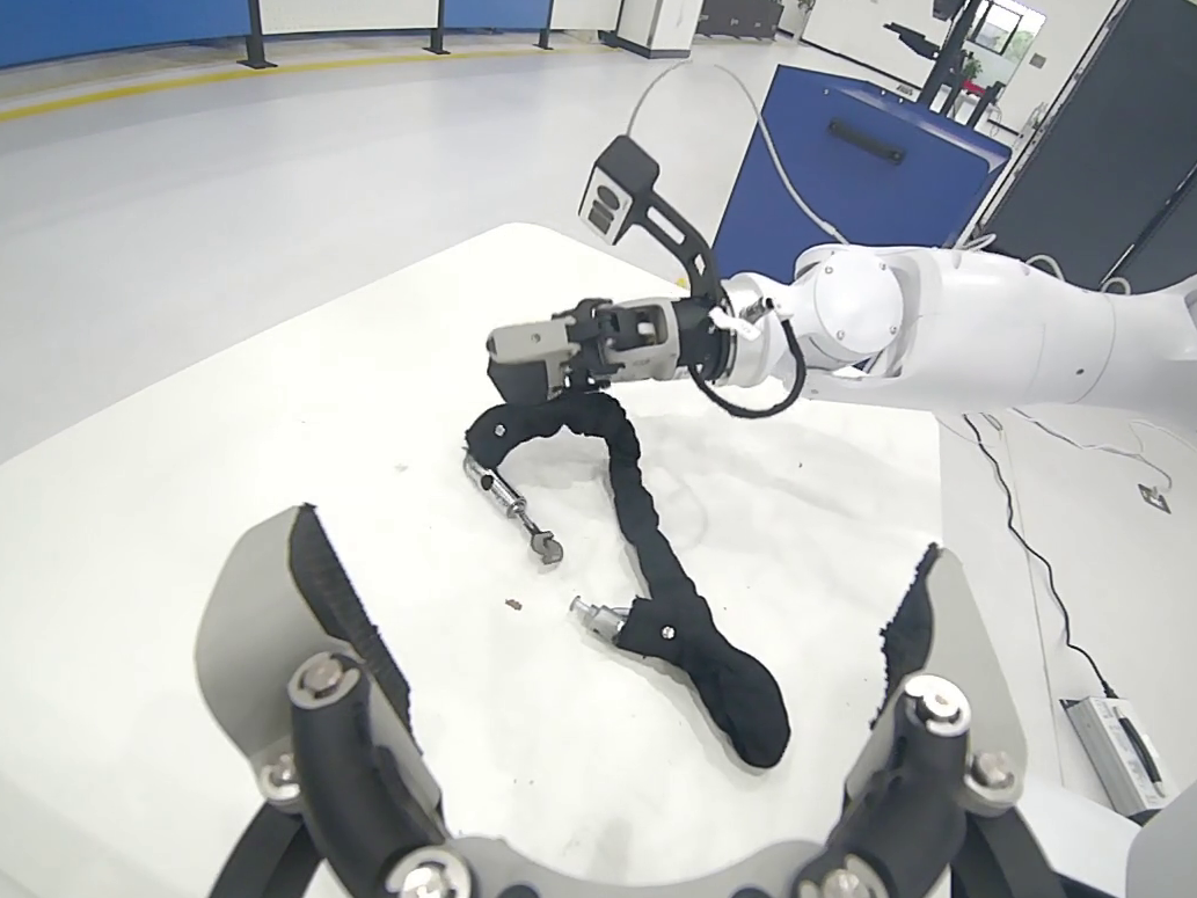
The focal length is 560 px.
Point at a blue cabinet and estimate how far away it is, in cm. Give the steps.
Position in the image: (859, 167)
Edge pixels: (744, 159), (957, 236)
Size in the image = sqrt((957 - 744)**2 + (236 - 159)**2) = 226 px
True size ~ 41.2 cm
Depth = focal length * true size / size in the image = 560 * 41.2 / 226 = 102.1 cm
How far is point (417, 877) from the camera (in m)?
0.06
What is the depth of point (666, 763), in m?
0.30
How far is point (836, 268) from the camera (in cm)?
36.4
